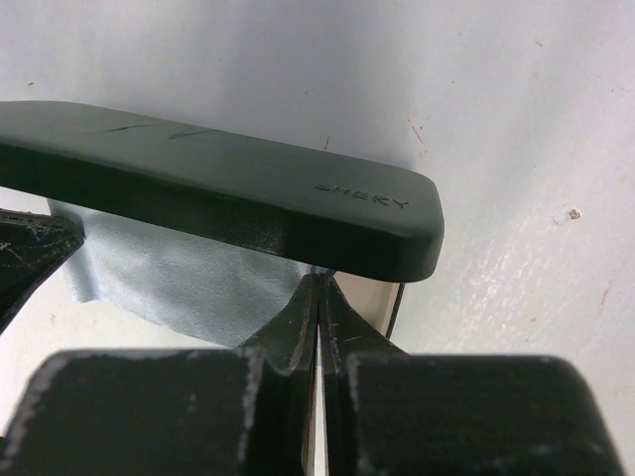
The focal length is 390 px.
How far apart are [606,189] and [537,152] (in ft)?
0.099

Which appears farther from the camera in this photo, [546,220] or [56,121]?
[546,220]

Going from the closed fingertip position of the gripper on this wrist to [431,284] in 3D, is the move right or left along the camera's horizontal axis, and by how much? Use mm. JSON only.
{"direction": "right", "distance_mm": 49}

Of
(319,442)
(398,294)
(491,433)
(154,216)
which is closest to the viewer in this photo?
(491,433)

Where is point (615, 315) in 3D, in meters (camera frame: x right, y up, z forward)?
(0.121, -0.031, 0.158)

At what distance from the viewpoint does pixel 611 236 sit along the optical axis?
0.501ft

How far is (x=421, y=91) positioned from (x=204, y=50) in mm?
96

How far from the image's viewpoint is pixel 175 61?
17.3 centimetres

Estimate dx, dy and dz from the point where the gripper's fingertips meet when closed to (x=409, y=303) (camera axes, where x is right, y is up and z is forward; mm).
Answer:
(40, -12, 25)

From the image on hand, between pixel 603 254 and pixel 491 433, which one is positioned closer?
pixel 491 433

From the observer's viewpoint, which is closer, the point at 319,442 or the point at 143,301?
the point at 143,301

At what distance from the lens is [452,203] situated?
162mm

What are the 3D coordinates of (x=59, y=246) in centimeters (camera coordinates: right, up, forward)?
(-10.3, -0.2, 15.0)

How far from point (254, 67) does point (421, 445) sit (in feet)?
0.553

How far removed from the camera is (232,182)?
0.098m

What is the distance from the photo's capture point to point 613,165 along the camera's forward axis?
0.485ft

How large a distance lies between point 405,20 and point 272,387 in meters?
0.155

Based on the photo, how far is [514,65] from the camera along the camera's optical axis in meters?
0.148

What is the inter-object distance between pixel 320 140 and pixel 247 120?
1.36 inches

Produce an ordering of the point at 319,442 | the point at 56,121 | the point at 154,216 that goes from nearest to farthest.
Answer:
the point at 154,216
the point at 56,121
the point at 319,442

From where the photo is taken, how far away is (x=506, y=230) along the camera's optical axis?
0.160 m

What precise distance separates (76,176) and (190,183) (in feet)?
0.102

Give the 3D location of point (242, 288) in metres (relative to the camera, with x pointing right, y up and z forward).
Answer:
(-0.033, -0.020, 0.161)

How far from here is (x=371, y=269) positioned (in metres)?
0.092

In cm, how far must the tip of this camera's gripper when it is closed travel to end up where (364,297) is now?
3.5

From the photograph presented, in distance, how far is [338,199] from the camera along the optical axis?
0.100 m

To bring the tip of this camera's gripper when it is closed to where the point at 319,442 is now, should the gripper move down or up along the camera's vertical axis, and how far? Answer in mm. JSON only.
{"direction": "down", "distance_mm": 86}
